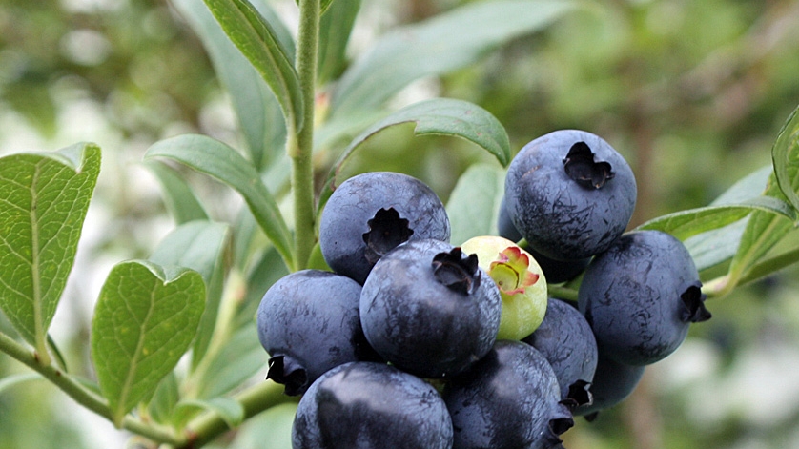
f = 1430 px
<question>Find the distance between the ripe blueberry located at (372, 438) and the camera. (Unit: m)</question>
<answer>0.157 m.</answer>
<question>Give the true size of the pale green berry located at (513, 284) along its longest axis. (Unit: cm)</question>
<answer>1.3 cm.</answer>
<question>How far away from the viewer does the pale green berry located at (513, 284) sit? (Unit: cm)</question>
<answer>17.2 cm.</answer>
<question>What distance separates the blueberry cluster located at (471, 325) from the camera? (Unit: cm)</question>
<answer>16.1 cm.</answer>
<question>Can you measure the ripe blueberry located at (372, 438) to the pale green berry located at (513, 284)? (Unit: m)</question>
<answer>0.028 m.</answer>
